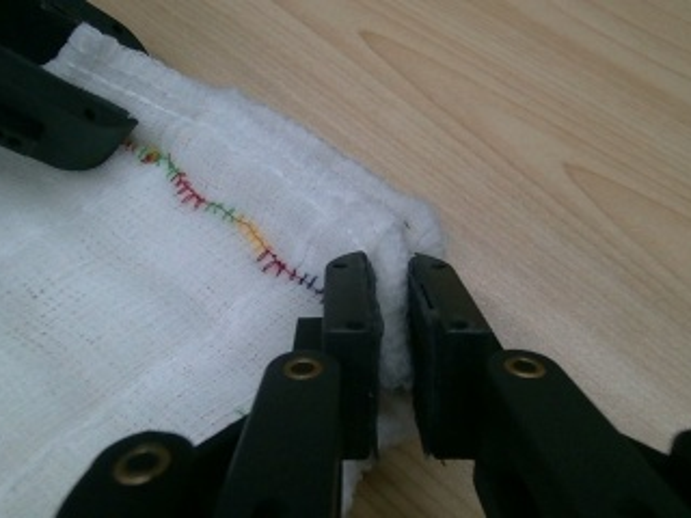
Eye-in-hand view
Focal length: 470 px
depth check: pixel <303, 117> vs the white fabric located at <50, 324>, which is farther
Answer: pixel <303, 117>
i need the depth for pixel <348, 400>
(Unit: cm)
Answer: 7.2 cm
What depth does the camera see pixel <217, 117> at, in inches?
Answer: 4.4 in
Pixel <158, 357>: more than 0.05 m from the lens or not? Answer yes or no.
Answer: yes
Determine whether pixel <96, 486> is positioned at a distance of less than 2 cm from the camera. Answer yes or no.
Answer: no
